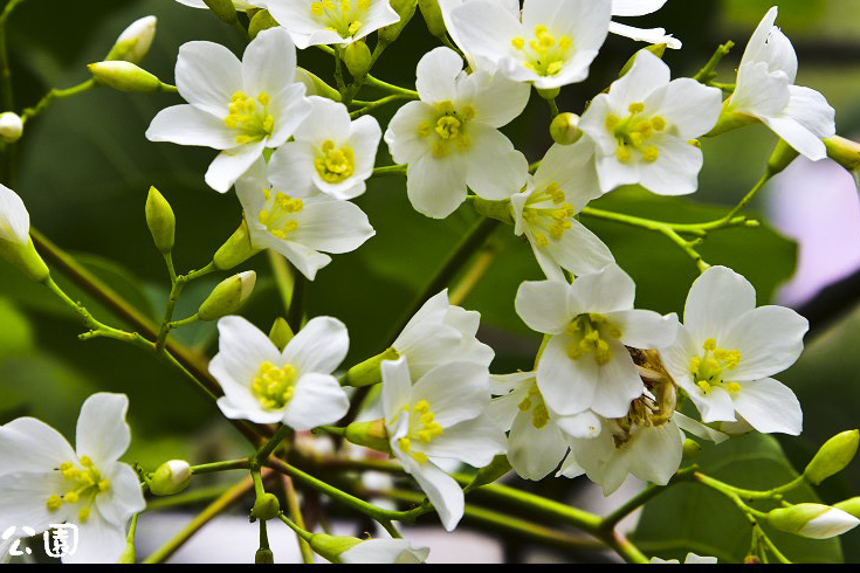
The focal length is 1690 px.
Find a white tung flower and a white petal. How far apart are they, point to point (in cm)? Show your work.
White tung flower: pixel (736, 354), depth ≈ 37.7 cm
White petal: pixel (26, 447), depth ≈ 36.9 cm
Difference in the image plane ≈ 15.9 cm
Depth difference = 37.7 - 36.9 = 0.8 cm
Distance = √(difference in the image plane² + depth difference²) = √(15.9² + 0.8²) = 15.9 cm
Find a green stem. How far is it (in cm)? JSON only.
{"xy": [200, 522], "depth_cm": 41.4}
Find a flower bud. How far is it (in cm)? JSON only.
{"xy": [7, 226], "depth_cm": 38.5}
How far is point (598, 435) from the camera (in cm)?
37.0
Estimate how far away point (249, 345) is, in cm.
36.3
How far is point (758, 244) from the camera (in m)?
0.47
